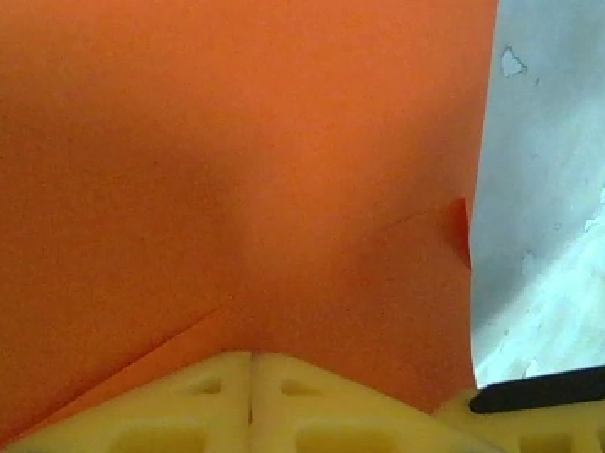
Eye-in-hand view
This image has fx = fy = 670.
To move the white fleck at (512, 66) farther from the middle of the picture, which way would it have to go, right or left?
right
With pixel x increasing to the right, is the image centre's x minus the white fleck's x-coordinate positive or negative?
negative
